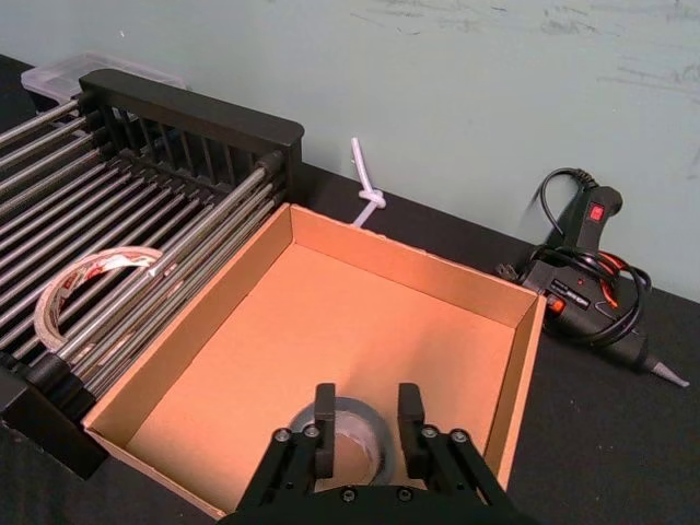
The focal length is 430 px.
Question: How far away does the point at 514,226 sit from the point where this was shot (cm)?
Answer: 38 centimetres.

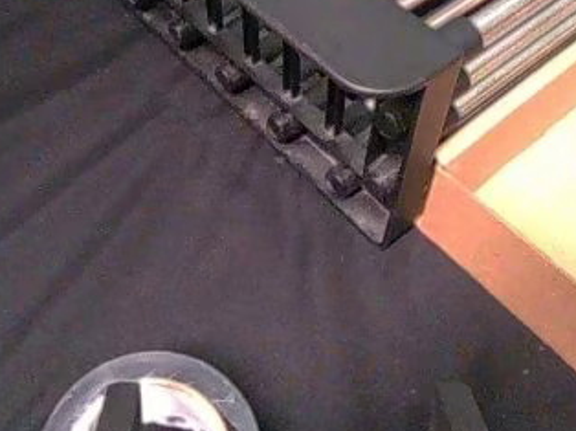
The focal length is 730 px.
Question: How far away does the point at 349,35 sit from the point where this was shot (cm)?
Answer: 18 centimetres.

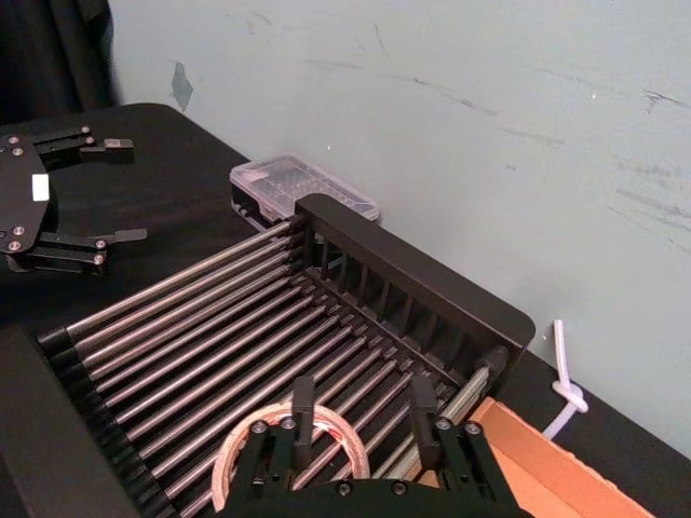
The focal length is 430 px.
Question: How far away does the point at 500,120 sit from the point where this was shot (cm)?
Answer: 32 centimetres.

